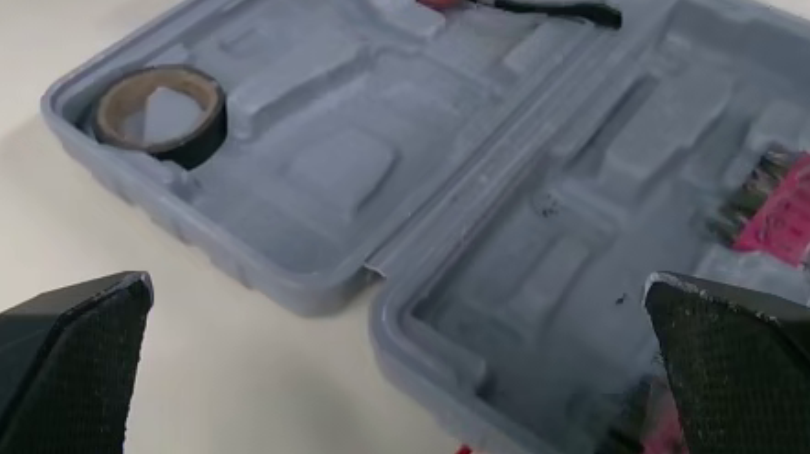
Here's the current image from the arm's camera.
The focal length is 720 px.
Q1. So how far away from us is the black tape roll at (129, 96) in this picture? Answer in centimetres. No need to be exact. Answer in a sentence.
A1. The estimated depth of the black tape roll at (129, 96) from the camera is 25 cm.

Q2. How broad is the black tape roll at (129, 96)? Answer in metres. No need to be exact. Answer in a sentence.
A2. The true width of the black tape roll at (129, 96) is 0.04 m.

